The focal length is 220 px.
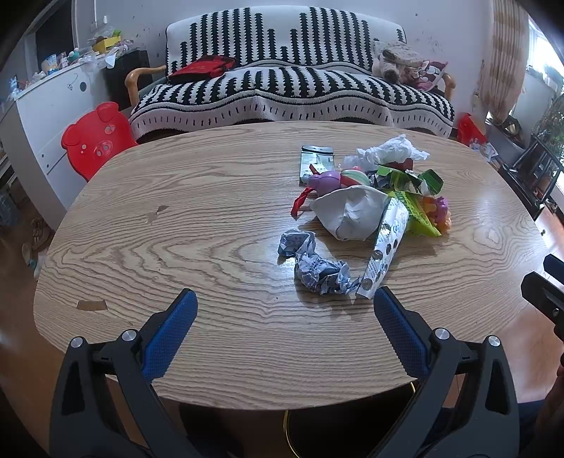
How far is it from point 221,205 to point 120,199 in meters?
0.21

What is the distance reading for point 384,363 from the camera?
0.16 m

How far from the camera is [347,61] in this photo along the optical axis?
984mm

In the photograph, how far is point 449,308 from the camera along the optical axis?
187 mm

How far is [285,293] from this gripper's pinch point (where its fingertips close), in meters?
0.09

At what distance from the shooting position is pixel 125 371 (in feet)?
0.15

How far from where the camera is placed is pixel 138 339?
6.2 centimetres

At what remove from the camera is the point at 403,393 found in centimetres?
14.0

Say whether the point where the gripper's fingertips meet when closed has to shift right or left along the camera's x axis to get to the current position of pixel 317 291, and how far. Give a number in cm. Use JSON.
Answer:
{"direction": "right", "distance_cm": 3.5}

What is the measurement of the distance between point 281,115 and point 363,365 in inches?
34.10

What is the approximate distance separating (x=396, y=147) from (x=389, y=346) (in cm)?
25.1

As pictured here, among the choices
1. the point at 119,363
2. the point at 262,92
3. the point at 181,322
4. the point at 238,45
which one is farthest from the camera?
the point at 238,45

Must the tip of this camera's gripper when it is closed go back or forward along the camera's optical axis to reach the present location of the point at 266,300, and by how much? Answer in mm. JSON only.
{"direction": "forward", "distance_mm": 77}

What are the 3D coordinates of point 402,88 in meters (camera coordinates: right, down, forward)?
(0.571, -0.673, 0.757)

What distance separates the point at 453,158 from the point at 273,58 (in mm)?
1097

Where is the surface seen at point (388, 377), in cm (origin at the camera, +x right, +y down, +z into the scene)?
(10.0, 14.0, 15.0)

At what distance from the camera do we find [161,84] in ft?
2.71

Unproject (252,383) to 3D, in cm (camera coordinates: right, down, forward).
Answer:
(-2.6, 13.6, 15.4)

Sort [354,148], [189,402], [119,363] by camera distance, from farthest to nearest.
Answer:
[354,148]
[189,402]
[119,363]

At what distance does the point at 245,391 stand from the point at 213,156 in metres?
0.38

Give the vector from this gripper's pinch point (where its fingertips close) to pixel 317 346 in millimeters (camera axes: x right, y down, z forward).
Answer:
(32, 73, 47)

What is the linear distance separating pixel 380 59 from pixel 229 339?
1.29m

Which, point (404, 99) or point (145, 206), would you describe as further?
point (404, 99)

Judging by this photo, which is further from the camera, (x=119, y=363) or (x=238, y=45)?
(x=238, y=45)

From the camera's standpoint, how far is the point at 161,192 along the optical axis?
320 mm

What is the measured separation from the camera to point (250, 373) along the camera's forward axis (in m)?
0.16

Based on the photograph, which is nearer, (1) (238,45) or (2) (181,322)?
(2) (181,322)
